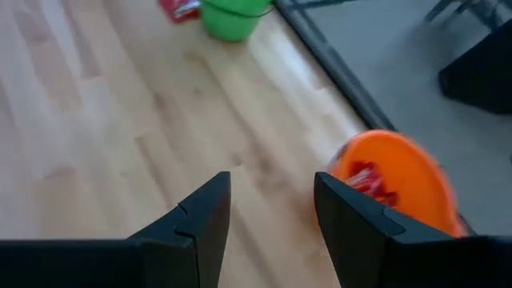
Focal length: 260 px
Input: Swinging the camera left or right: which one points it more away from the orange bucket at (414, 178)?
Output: left
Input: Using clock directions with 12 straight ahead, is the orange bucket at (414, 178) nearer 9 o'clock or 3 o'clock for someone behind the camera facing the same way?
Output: 3 o'clock
